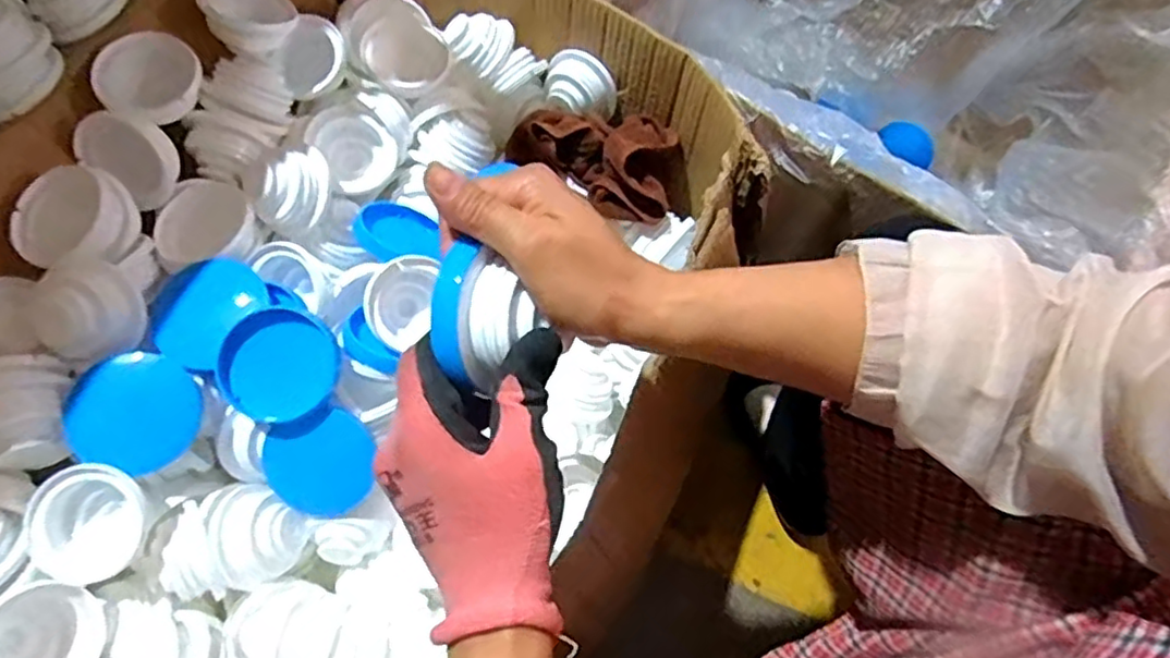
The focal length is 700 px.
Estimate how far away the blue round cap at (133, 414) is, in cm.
49.6
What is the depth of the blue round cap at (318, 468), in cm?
51.8
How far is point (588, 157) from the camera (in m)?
0.579
